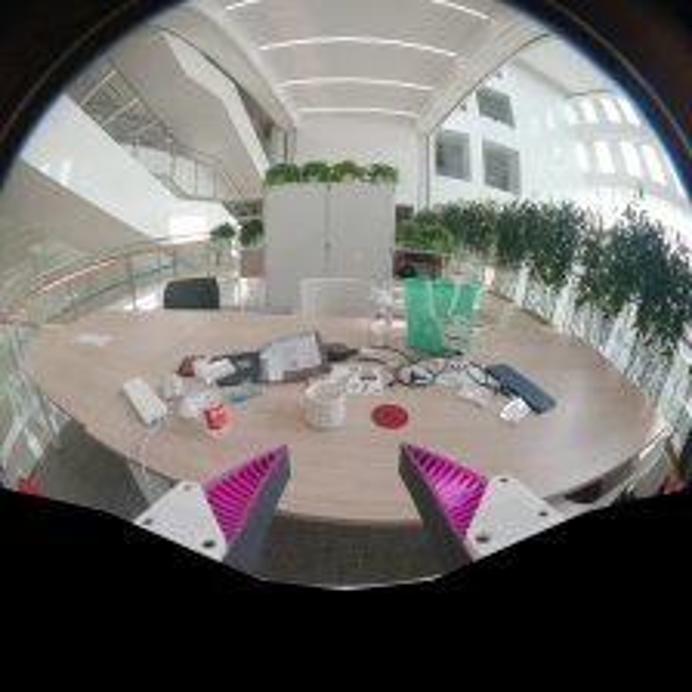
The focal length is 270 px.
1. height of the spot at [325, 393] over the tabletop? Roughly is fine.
51 millimetres
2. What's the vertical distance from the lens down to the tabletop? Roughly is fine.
405 millimetres
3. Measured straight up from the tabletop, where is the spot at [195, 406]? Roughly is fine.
22 millimetres
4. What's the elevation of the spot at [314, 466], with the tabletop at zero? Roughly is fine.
0 millimetres
